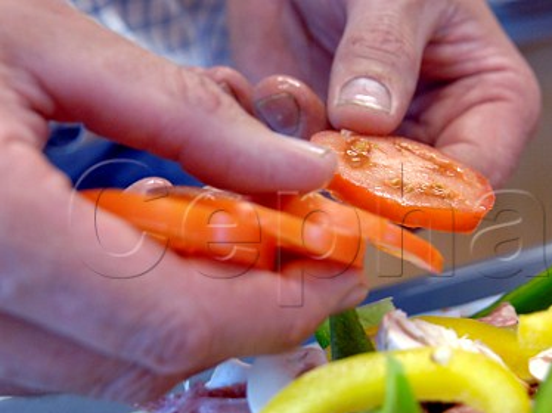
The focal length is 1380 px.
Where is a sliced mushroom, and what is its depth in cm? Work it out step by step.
Position in the image: (422, 335)
Edges: (380, 328), (504, 362)
Apparent size = sqrt((504 - 380)**2 + (362 - 328)**2) = 129 px
Real size ~ 3.8 cm
Depth = focal length * real size / apparent size = 1380 * 3.8 / 129 = 40.7 cm
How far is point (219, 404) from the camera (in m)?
0.42
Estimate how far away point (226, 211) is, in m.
0.38
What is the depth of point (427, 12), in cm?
63.1
